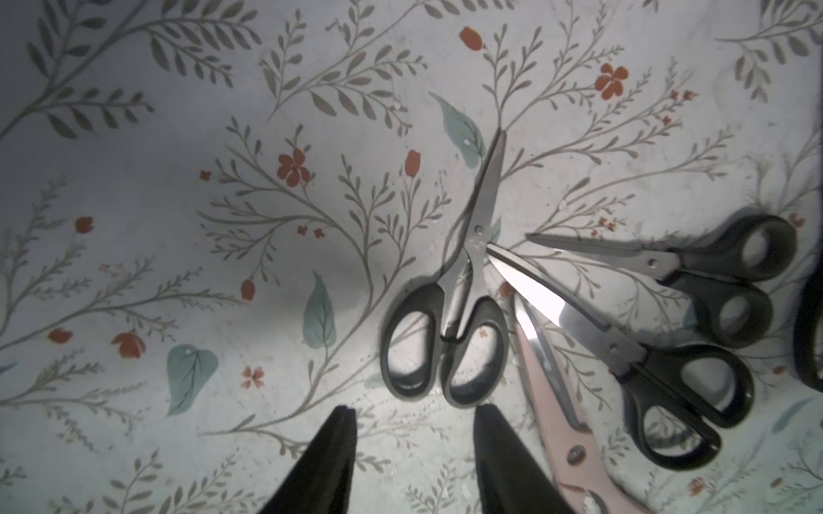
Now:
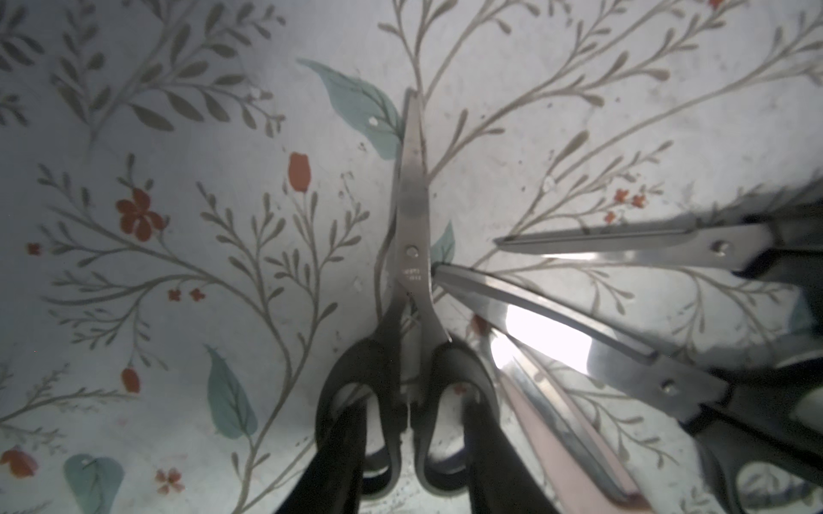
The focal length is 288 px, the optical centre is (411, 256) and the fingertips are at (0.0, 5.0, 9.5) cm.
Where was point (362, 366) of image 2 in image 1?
[426, 302]
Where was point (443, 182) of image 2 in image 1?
[501, 190]
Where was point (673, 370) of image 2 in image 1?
[617, 337]
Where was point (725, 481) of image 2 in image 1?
[637, 418]
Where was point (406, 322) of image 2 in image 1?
[459, 279]
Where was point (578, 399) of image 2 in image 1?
[557, 353]
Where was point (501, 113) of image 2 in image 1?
[543, 155]
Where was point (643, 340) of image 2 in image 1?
[602, 317]
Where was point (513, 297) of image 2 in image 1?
[531, 274]
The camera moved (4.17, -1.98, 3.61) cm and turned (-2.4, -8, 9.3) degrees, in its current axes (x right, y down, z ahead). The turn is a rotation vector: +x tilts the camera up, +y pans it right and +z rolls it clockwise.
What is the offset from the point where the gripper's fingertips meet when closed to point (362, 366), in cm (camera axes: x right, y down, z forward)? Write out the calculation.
Match in image 1: (426, 302)
Lens distortion: small
With the camera's turn undone = (426, 302) rotated by (2.4, 8, -9.3) degrees = (473, 284)
Parallax in x = 473 - 362 = 111 px
Pixels from centre = 473 - 411 = 62 px
Depth = (focal length * move right - pixels from centre * move ahead) / parallax = (288 * 4.17 - 62 * 3.61) / 111 = (1200.96 - 223.82) / 111 = 977.14 / 111 = 8.8 cm
Right of the camera ≈ -1.5 cm
Down from the camera ≈ 3.1 cm
From the fingertips = (right, down, depth) - fingertips = (-1.5, 3.1, 8.8) - (0.0, 5.0, 9.5) = (-1.5, -1.9, -0.7) cm
If I closed now, would that point be between the fingertips? no
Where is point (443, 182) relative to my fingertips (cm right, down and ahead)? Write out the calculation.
Match in image 1: (501, 190)
Lens distortion: small
With the camera's turn undone = (501, 190) rotated by (2.4, 8, -9.3) degrees = (535, 155)
Parallax in x = 535 - 443 = 92 px
Pixels from centre = 535 - 411 = 124 px
Depth = (focal length * move right - pixels from centre * move ahead) / parallax = (288 * 4.17 - 124 * 3.61) / 92 = (1200.96 - 447.64) / 92 = 753.32 / 92 = 8.2 cm
Right of the camera = (x - centre x) * depth / focal length = (443 - 411) * 8.2 / 288 = 0.9 cm
Down from the camera = (y - centre y) * depth / focal length = (182 - 256) * 8.2 / 288 = -2.1 cm
From the fingertips = (right, down, depth) - fingertips = (0.9, -2.1, 8.2) - (0.0, 5.0, 9.5) = (0.9, -7.1, -1.3) cm
If I closed now, would that point be between the fingertips? no
